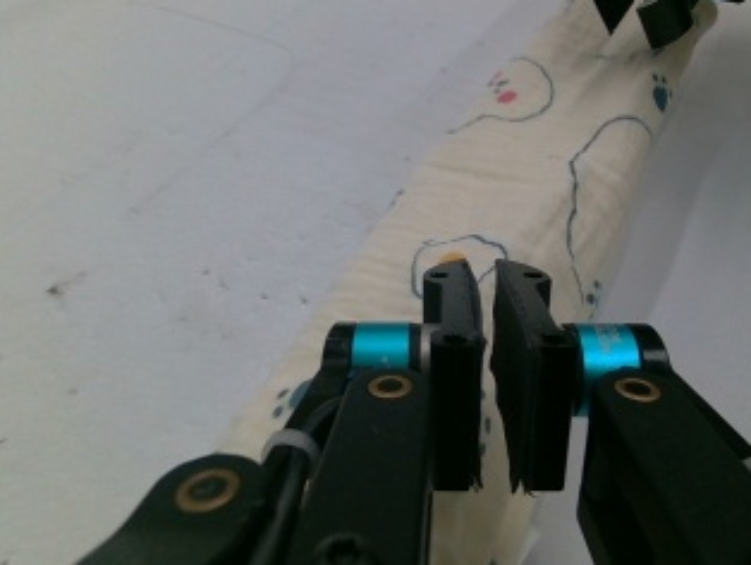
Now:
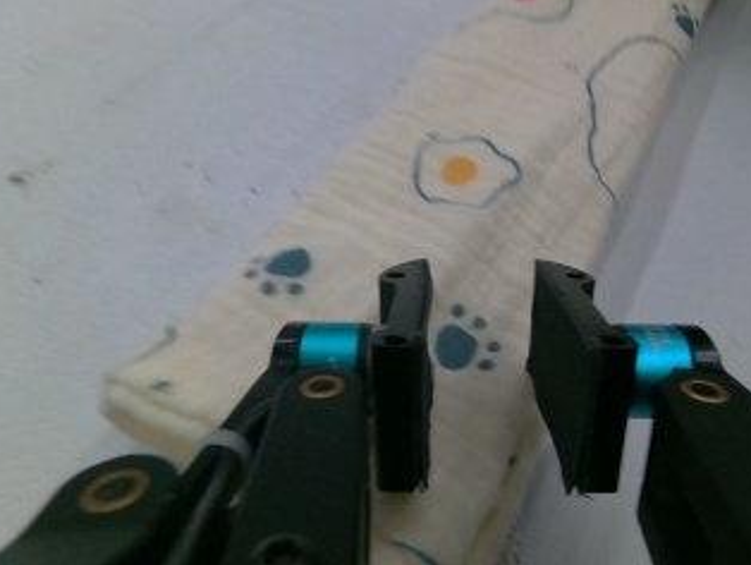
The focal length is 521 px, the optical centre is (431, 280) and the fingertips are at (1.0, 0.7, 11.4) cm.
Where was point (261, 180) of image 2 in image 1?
[272, 286]
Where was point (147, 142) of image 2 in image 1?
[168, 250]
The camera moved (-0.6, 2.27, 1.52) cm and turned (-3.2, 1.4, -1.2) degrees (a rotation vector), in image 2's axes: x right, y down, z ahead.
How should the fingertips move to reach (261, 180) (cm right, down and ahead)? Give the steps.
Same point in image 1: (272, 286)
Lens distortion: small
With the camera's turn undone = (272, 286) rotated by (3.2, -1.4, 1.2) degrees = (258, 253)
Parallax in y = 253 - 180 = 73 px
Pixels from centre = 253 - 280 = -27 px
Depth = (focal length * move down - pixels from centre * move ahead) / parallax = (521 * 2.27 - (-27) * 1.52) / 73 = (1182.67 - (-41.04)) / 73 = 1223.71 / 73 = 16.8 cm
Right of the camera = (x - centre x) * depth / focal length = (261 - 431) * 16.8 / 521 = -5.5 cm
Down from the camera = (y - centre y) * depth / focal length = (180 - 280) * 16.8 / 521 = -3.2 cm
From the fingertips = (right, down, depth) - fingertips = (-5.5, -3.2, 16.8) - (1.0, 0.7, 11.4) = (-6.5, -3.9, 5.4) cm
Would closing now pinch that exact spot? no
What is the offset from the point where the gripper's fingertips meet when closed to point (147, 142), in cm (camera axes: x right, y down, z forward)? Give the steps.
Same point in image 1: (168, 250)
Lens distortion: small
With the camera's turn undone = (168, 250) rotated by (3.2, -1.4, 1.2) degrees = (151, 214)
Parallax in y = 214 - 142 = 72 px
Pixels from centre = 214 - 280 = -66 px
Depth = (focal length * move down - pixels from centre * move ahead) / parallax = (521 * 2.27 - (-66) * 1.52) / 72 = (1182.67 - (-100.32)) / 72 = 1282.99 / 72 = 17.8 cm
Right of the camera = (x - centre x) * depth / focal length = (147 - 431) * 17.8 / 521 = -9.7 cm
Down from the camera = (y - centre y) * depth / focal length = (142 - 280) * 17.8 / 521 = -4.7 cm
From the fingertips = (right, down, depth) - fingertips = (-9.7, -4.7, 17.8) - (1.0, 0.7, 11.4) = (-10.7, -5.4, 6.4) cm
Would closing now pinch that exact spot? no
